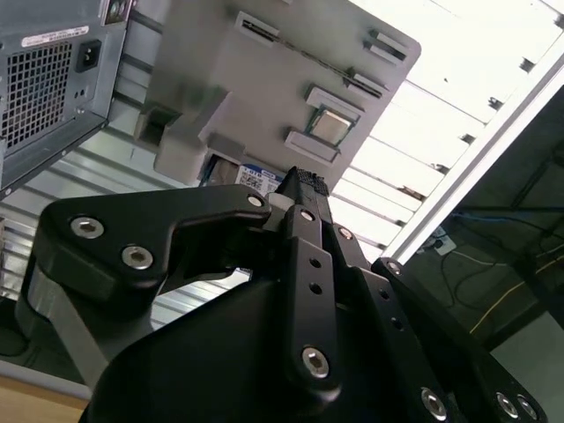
**What's the straight distance from point (353, 79) over to point (127, 33) (inches)?**
8.4in

**Tell me whether point (355, 56) is closer to the camera than point (456, 156). Yes or no?**
yes

**Looking at this photo, what's the depth of point (246, 359) (inches)?**
2.6in

**Point (471, 32) is how far from the camera (inches)?**
12.2in

**Point (353, 79) is how far from the camera (inches)?**
12.2in

**I'm trying to figure out if point (127, 33) or point (484, 330) is closer to the camera. Which?**
point (127, 33)

